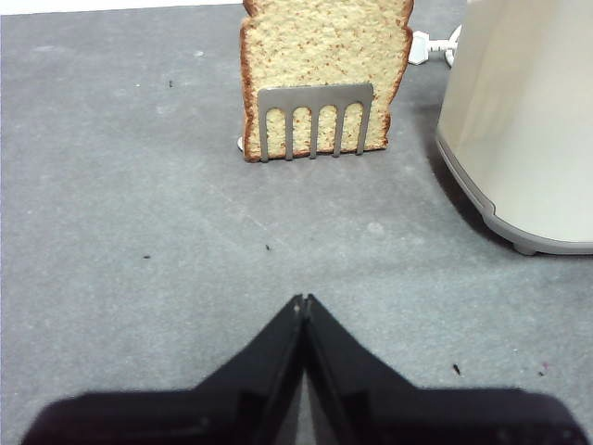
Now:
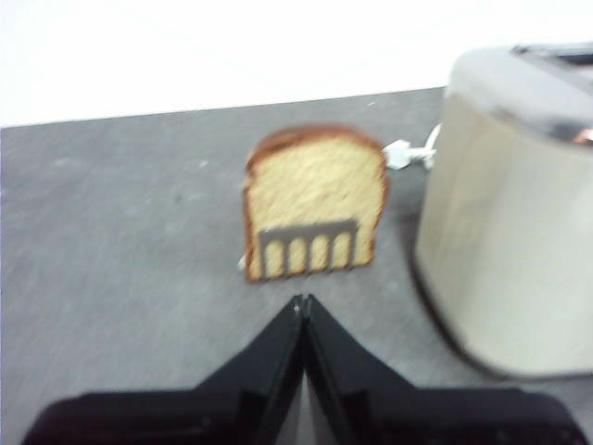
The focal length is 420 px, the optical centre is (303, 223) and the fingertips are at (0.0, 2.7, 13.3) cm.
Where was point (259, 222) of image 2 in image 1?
[259, 80]
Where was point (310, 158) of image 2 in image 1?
out of view
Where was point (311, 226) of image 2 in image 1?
[320, 90]
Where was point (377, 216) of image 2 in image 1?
[395, 85]
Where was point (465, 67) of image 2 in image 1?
out of view
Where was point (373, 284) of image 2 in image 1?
[387, 167]
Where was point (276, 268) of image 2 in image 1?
[278, 145]
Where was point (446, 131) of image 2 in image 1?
out of view
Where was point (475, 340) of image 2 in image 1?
[504, 212]
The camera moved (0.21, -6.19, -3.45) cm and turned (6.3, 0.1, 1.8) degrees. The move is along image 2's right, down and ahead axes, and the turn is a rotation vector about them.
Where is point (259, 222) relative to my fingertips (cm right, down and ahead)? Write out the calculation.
Same point in image 1: (259, 80)
Lens distortion: small
Corrected for the turn = (259, 80) rotated by (-6.3, -0.1, -1.8) degrees = (256, 131)
Parallax in y = 131 - 222 = -91 px
Pixels from centre = 131 - 223 = -92 px
Depth = (focal length · move down - pixels from centre · move ahead) / parallax = (420 · (-6.19) - (-92) · (-3.45)) / (-91) = (-2599.8 - 317.4) / (-91) = -2917.2 / (-91) = 32.1 cm
Right of the camera = (x - centre x) · depth / focal length = (259 - 303) · 32.1 / 420 = -3.4 cm
Down from the camera = (y - centre y) · depth / focal length = (222 - 223) · 32.1 / 420 = -0.1 cm
From the fingertips = (right, down, depth) - fingertips = (-3.4, -0.1, 32.1) - (0.0, 2.7, 13.3) = (-3.4, -2.8, 18.8) cm
Would closing now pinch that exact spot? no
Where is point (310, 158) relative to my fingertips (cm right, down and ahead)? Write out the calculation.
Same point in image 1: out of view, so can't triangulate
Estimated depth ≈ 29.0 cm
Right of the camera = (x - centre x) · depth / focal length = (310 - 303) · 29.0 / 420 = 0.5 cm
Down from the camera = (y - centre y) · depth / focal length = (158 - 223) · 29.0 / 420 = -4.5 cm
From the fingertips = (right, down, depth) - fingertips = (0.5, -4.5, 29.0) - (0.0, 2.7, 13.3) = (0.5, -7.2, 15.7) cm
Would closing now pinch that exact spot? no
